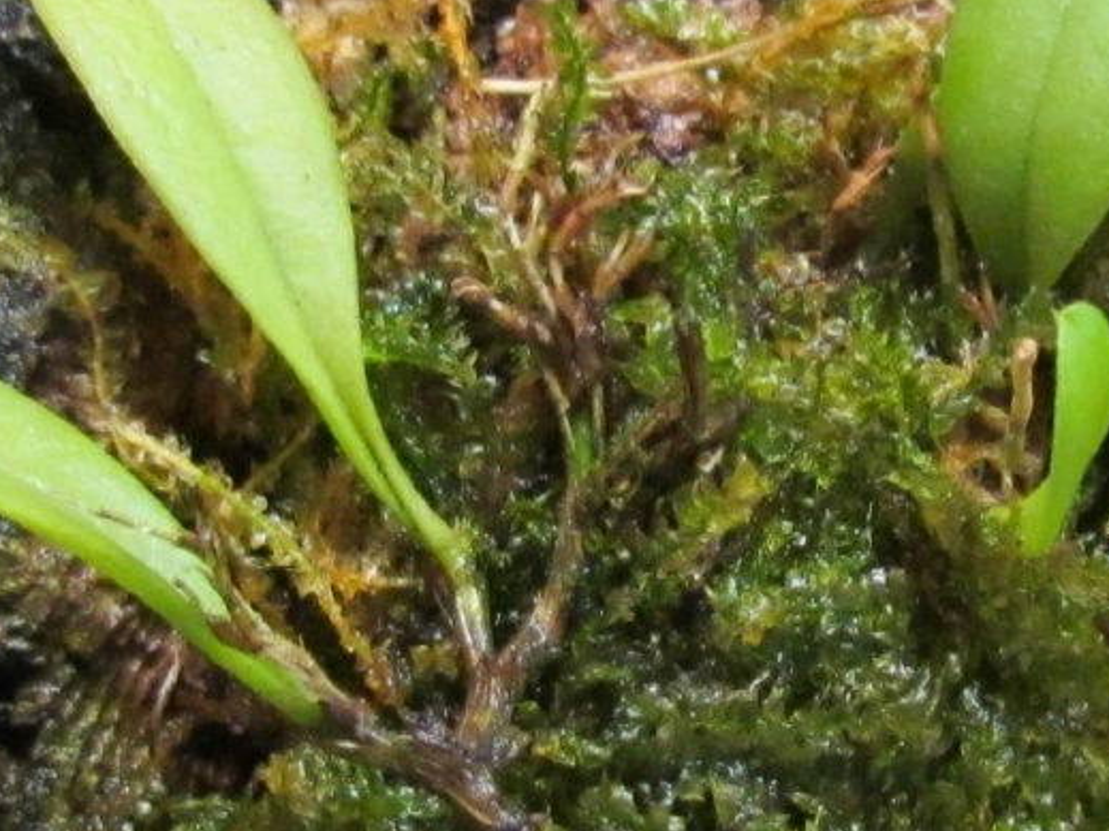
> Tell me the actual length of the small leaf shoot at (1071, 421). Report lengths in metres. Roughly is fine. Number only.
0.01
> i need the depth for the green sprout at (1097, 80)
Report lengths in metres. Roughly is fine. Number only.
0.12
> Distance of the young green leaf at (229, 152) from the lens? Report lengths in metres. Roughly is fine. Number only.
0.12
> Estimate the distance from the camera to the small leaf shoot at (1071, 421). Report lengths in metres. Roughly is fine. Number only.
0.12
